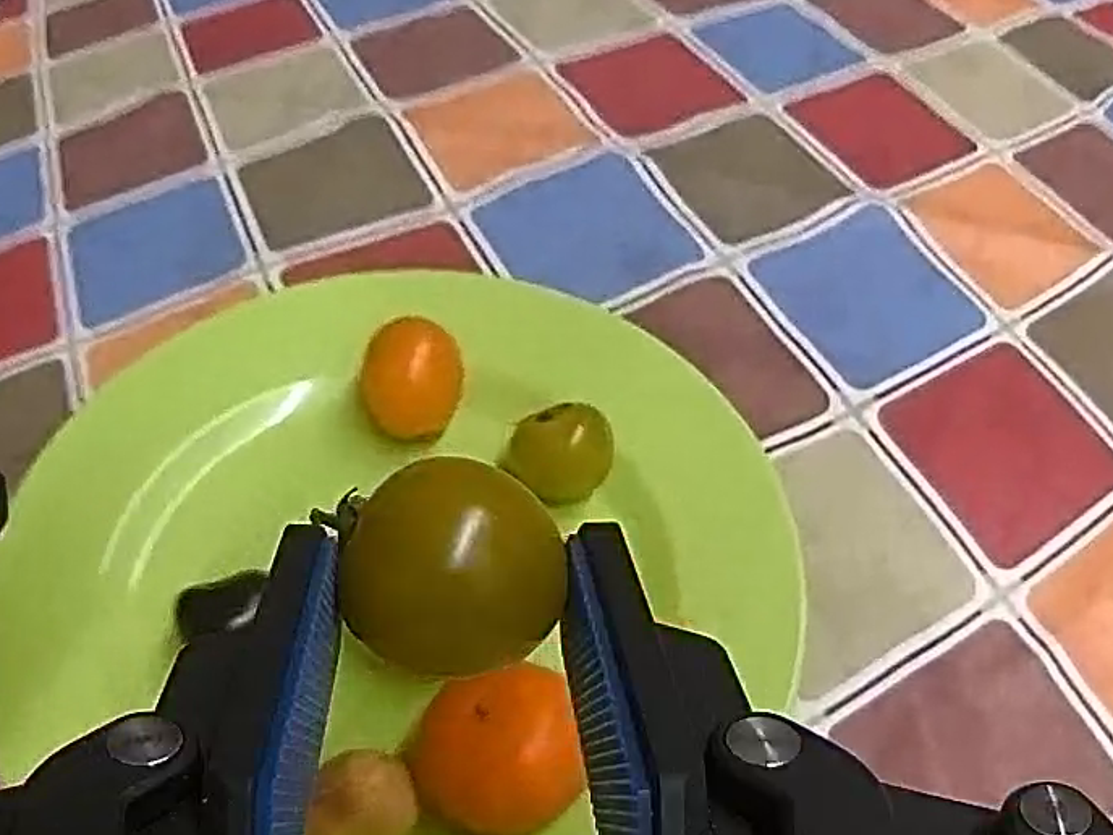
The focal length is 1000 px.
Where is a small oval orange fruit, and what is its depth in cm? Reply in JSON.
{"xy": [411, 376], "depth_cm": 28.3}
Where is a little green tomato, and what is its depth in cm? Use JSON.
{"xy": [562, 452], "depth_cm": 26.3}
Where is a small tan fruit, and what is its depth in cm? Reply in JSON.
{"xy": [363, 808], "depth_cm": 19.4}
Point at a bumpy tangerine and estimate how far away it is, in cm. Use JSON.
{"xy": [497, 748], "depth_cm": 19.5}
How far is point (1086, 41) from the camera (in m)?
0.450
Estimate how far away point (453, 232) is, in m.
0.373
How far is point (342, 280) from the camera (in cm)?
32.7
